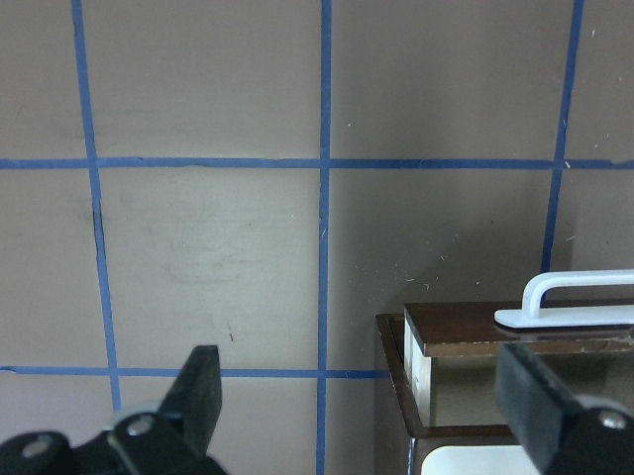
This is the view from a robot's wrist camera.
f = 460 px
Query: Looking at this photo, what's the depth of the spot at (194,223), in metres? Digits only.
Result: 0.488
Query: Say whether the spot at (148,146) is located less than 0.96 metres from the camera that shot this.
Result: Yes
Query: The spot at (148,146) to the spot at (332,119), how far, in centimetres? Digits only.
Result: 18.9
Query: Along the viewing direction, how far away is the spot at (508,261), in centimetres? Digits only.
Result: 49.5
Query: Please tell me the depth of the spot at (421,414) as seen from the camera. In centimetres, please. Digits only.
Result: 34.2
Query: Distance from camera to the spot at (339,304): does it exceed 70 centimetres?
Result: No
